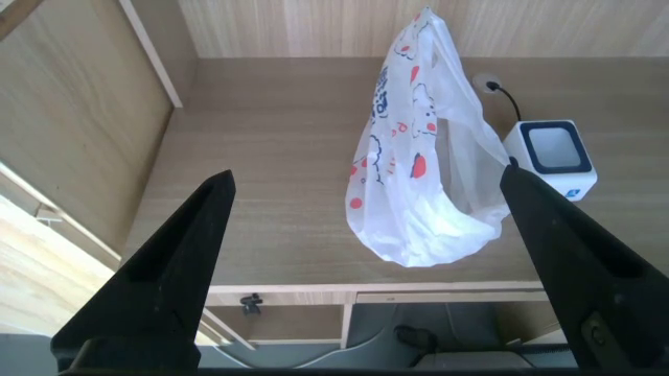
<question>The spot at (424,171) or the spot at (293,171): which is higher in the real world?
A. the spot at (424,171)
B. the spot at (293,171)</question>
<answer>A</answer>
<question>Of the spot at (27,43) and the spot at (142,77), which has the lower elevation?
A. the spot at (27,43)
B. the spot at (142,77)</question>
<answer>B</answer>
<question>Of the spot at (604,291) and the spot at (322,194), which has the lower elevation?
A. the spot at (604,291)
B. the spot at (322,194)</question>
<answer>B</answer>
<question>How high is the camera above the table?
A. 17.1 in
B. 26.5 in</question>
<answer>A</answer>
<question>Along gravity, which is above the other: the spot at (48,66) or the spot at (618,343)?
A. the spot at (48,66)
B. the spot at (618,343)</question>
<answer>B</answer>
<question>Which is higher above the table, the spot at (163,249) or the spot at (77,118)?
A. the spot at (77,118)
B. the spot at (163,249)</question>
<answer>B</answer>
